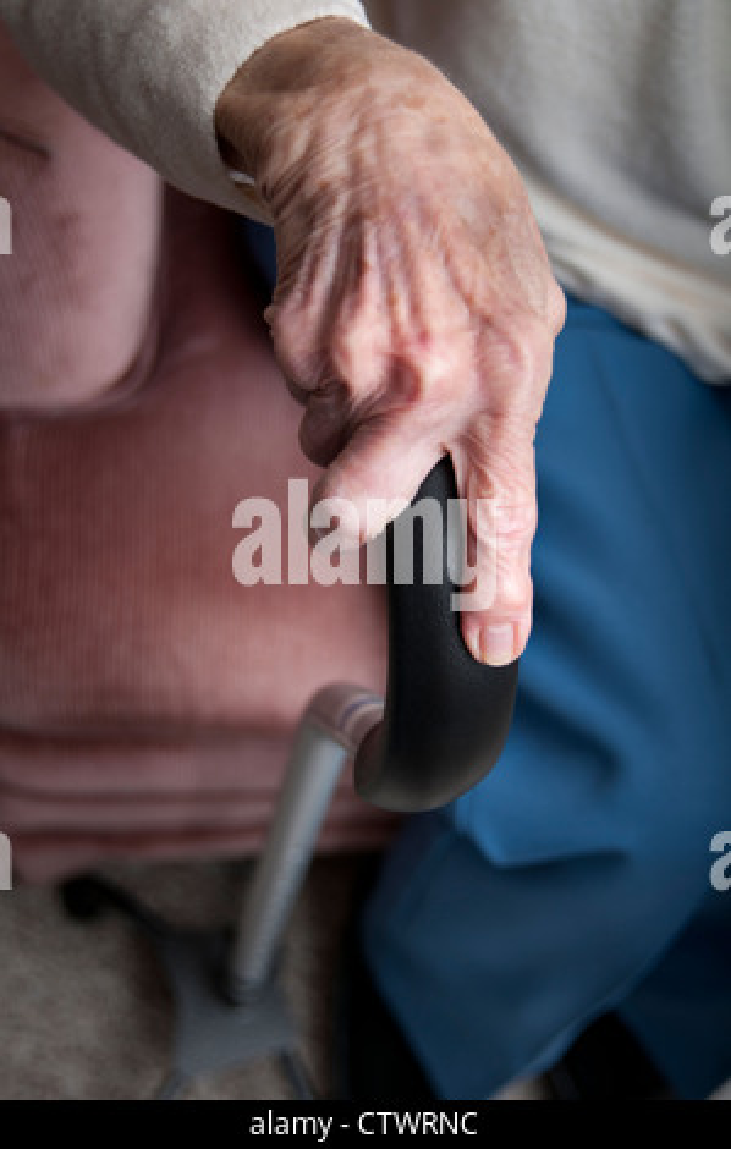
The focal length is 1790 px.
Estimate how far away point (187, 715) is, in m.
1.186
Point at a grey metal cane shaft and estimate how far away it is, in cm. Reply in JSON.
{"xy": [297, 829], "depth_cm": 120.1}
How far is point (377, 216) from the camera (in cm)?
80.4
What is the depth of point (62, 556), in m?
1.155
